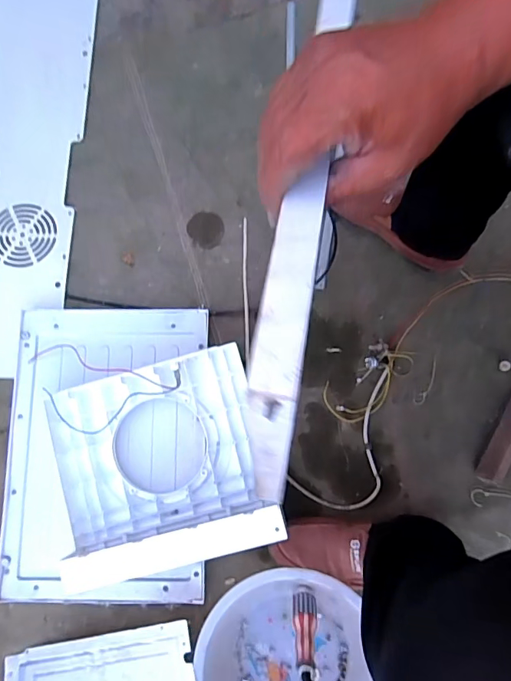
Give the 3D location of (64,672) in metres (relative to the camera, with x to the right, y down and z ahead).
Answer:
(-0.269, 0.468, 0.572)

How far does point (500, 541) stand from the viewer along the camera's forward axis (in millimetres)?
645

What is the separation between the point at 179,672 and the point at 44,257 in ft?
2.15

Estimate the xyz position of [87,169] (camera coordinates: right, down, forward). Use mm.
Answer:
(-293, -289, 793)

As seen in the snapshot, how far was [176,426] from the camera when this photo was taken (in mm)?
649

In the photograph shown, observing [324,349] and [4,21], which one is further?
[4,21]

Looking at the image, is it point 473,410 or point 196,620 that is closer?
point 196,620

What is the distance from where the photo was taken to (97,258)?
2.456 ft

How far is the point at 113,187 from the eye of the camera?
786 millimetres

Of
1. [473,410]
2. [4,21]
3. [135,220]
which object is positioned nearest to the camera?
[473,410]

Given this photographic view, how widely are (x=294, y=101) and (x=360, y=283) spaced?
0.51 meters

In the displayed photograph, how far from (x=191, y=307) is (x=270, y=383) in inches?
20.89

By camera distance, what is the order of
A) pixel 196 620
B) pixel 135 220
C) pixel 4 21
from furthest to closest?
1. pixel 4 21
2. pixel 135 220
3. pixel 196 620

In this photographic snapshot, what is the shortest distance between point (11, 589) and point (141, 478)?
23.9 cm

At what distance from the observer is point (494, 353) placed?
71.0 cm

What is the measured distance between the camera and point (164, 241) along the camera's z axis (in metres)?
0.76

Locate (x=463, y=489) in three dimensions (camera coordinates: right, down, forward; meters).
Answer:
(0.311, 0.229, 0.665)

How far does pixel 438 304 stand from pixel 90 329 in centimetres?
55.4

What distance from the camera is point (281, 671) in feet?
1.98

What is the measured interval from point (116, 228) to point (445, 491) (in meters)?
0.67

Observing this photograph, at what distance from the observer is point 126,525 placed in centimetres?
61.5

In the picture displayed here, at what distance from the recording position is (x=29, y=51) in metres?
0.87
